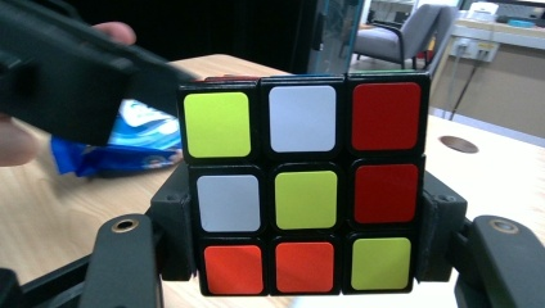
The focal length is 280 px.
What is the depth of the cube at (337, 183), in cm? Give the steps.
True span ≈ 5.6 cm
Edges: (189, 188), (422, 181)
Span in pixels = √((422 - 189)² + (188 - 181)²) = 233 px
Distance = focal length · true span / span in pixels = 280 · 5.6 / 233 = 6.7 cm
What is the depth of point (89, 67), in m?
0.066
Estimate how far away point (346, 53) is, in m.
1.920
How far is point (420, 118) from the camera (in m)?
0.063
